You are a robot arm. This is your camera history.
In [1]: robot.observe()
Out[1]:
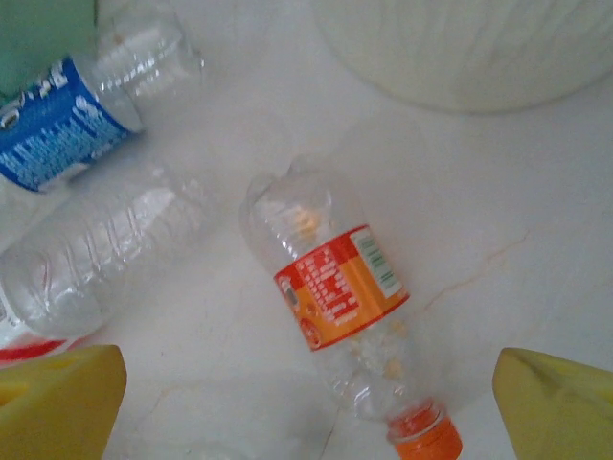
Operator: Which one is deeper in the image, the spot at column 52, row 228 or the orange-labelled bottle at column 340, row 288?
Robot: The spot at column 52, row 228 is further away.
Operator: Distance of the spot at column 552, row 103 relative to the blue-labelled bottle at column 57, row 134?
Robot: The distance is about 28.8 cm.
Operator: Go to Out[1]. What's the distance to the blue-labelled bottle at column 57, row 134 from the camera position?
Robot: 22.1 cm from the camera.
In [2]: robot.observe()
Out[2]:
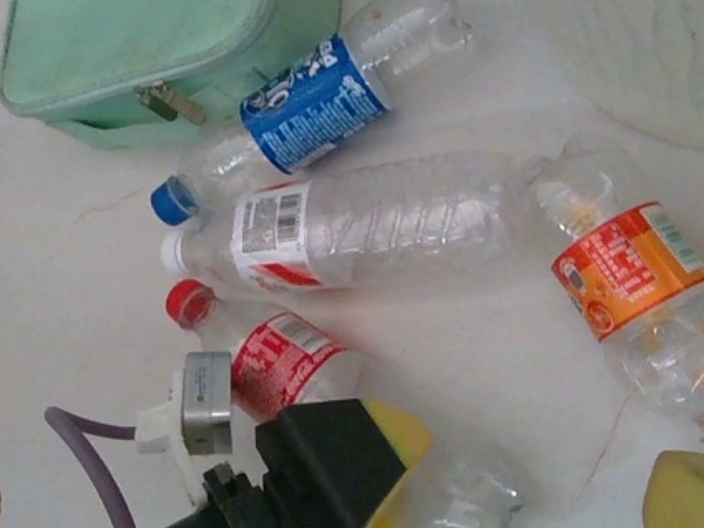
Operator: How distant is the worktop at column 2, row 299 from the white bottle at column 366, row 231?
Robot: Looks like 38.5 cm.
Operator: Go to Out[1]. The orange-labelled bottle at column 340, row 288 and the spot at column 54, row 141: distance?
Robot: Around 19.2 cm, point to point.
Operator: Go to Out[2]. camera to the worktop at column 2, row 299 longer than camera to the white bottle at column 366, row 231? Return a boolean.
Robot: true
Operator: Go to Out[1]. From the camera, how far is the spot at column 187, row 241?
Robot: Its depth is about 22.4 cm.
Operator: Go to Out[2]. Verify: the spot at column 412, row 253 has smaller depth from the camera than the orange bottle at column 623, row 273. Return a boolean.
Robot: false
